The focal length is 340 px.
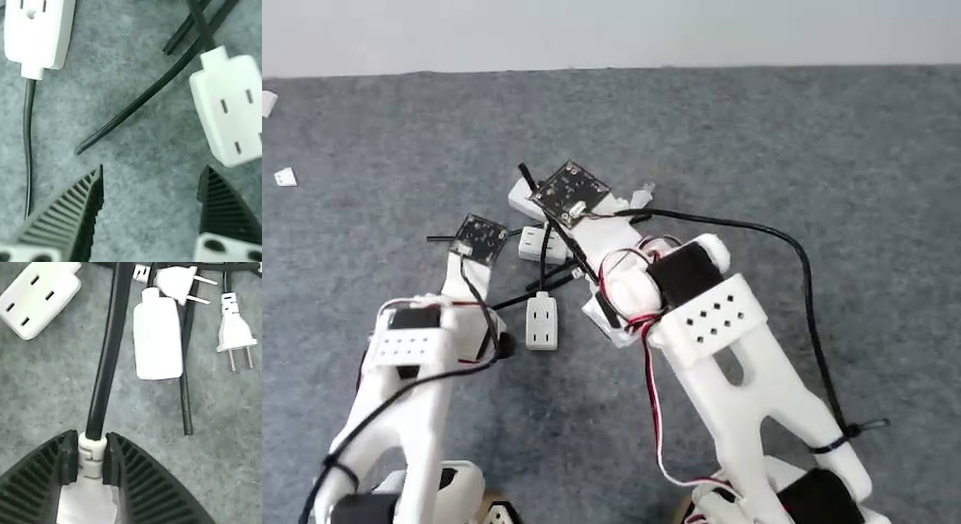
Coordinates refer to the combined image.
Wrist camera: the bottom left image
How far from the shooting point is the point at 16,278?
0.726 feet

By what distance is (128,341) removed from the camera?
9.38 inches

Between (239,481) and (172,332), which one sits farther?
(239,481)

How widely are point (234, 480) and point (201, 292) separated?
14.0 cm

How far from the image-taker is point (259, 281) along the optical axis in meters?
0.246

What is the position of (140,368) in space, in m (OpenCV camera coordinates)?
(0.006, -0.016, 0.223)

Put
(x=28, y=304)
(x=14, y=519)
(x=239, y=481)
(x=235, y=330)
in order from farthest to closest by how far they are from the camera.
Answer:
(x=239, y=481) → (x=235, y=330) → (x=28, y=304) → (x=14, y=519)

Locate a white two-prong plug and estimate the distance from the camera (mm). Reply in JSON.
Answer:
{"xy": [86, 503], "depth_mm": 132}

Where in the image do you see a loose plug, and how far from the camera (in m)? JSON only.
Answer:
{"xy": [235, 337], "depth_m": 0.237}

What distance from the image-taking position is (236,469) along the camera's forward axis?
0.265m

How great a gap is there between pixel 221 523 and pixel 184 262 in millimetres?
193

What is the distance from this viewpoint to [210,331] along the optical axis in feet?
0.809

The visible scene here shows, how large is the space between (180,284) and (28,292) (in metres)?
0.095

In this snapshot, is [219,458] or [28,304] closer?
[28,304]

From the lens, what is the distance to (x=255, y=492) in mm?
270

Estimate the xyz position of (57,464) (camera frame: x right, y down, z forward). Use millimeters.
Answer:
(-24, 23, 110)

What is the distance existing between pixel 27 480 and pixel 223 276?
199 mm

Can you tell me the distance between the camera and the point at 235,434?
26.1cm

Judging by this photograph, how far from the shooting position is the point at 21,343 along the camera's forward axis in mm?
227

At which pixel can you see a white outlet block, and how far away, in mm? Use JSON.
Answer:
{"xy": [36, 296], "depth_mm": 201}
